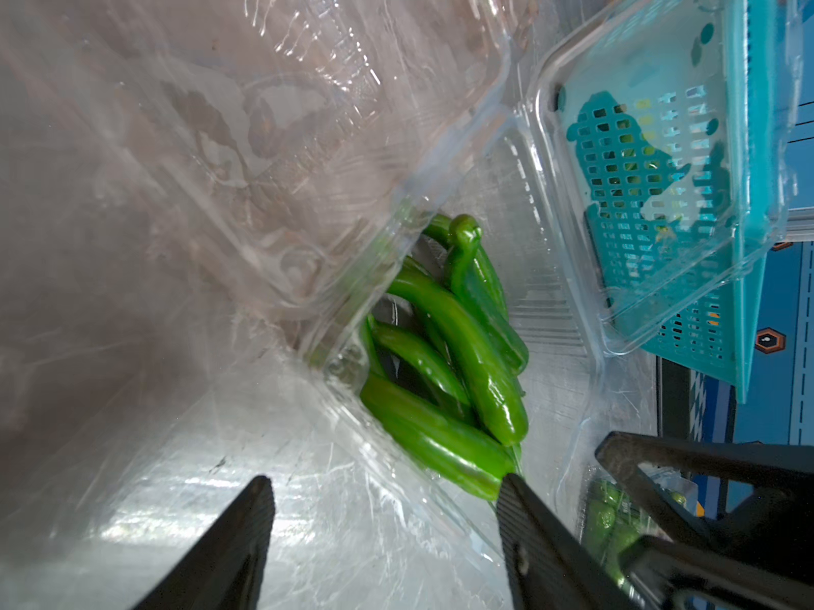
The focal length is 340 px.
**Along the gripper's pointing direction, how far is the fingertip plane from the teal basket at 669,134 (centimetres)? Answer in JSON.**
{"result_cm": 18.3}

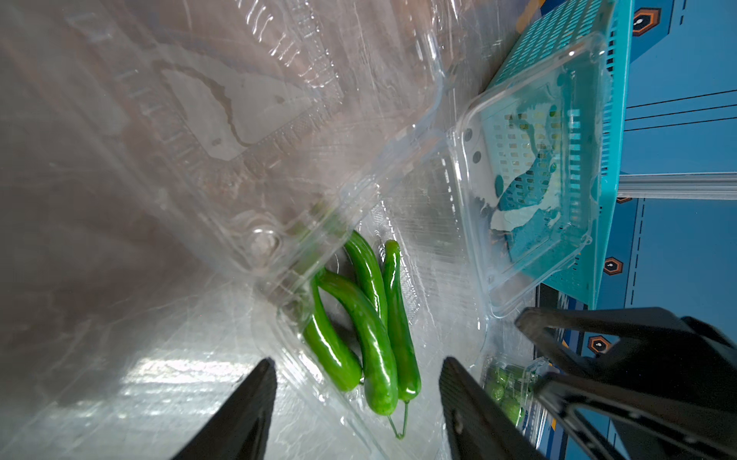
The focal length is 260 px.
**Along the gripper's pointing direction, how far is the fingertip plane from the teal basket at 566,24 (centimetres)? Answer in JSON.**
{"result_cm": 24.4}

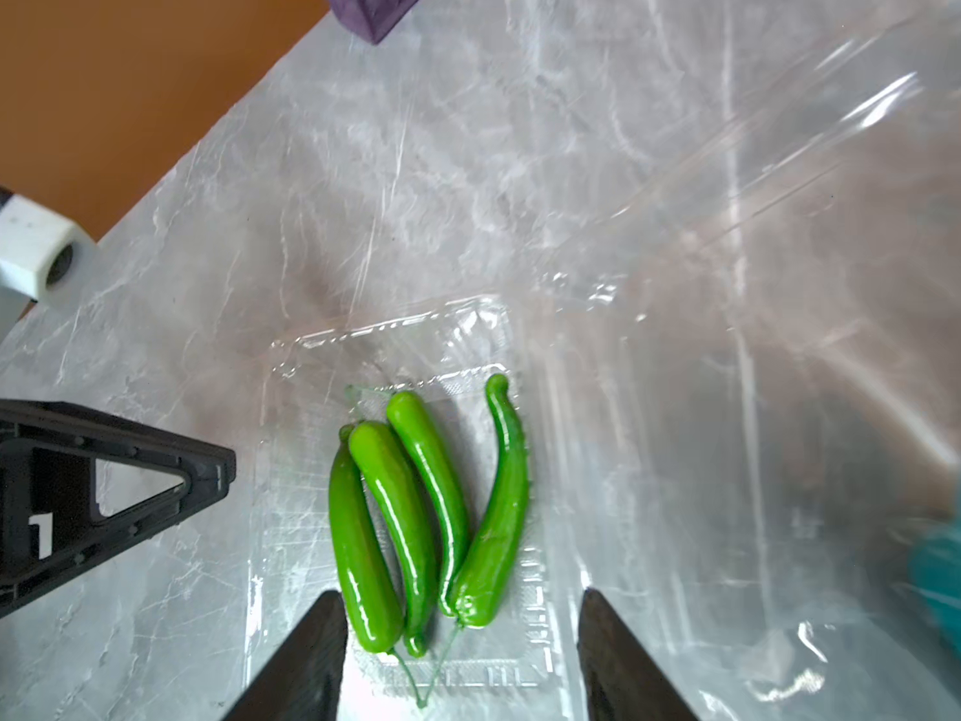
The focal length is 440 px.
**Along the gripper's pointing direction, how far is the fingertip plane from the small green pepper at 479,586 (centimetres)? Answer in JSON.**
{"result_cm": 6.5}

